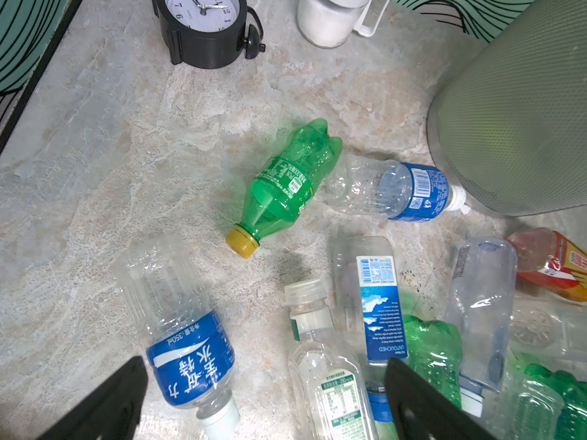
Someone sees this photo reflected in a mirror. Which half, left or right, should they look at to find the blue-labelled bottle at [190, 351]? Right.
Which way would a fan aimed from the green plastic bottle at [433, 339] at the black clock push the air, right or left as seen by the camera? Left.
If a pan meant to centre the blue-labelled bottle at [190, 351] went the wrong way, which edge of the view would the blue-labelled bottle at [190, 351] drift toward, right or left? Left.
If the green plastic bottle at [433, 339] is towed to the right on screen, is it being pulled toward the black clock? No.
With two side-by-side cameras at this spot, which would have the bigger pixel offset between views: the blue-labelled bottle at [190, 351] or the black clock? The blue-labelled bottle.
